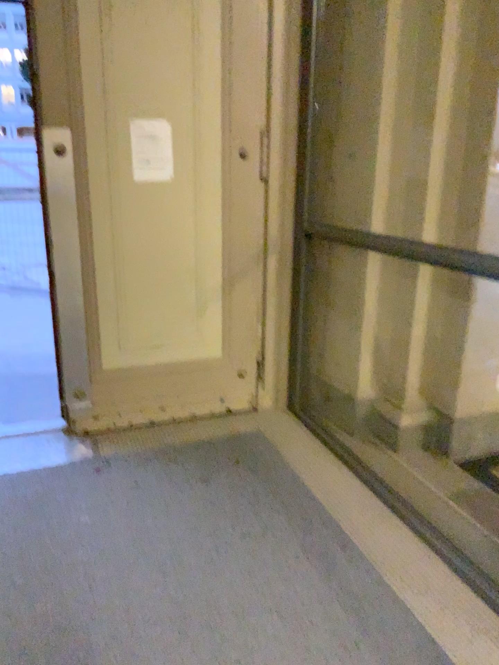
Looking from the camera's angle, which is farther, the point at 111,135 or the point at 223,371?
the point at 223,371

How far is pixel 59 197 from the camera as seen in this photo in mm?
2701

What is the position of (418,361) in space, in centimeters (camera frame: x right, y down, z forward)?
(89, 19, 290)

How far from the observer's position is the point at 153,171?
2.84 metres

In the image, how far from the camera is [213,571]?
2.09 metres

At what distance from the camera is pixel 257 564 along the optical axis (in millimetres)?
2133

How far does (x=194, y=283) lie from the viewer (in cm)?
306

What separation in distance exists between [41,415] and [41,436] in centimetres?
28

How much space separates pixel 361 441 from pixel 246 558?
46.1 inches

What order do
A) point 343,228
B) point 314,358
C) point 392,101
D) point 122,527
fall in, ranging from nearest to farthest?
1. point 122,527
2. point 392,101
3. point 343,228
4. point 314,358

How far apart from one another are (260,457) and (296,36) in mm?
2232

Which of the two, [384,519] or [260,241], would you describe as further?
[260,241]

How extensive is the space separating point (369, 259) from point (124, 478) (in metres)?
1.69

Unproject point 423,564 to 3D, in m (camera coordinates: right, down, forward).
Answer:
(0.68, 0.93, 2.14)

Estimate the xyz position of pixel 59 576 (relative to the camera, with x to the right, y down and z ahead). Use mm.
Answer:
(-703, 937, 2055)

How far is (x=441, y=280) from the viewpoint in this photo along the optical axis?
9.14 ft

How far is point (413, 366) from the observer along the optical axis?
2912 mm

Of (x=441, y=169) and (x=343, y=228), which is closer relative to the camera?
(x=441, y=169)

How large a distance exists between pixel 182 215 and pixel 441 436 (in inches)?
70.6

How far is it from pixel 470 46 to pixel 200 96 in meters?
1.30

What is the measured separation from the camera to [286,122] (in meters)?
3.00

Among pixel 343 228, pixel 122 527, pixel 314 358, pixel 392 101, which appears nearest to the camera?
pixel 122 527

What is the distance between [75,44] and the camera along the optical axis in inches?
101
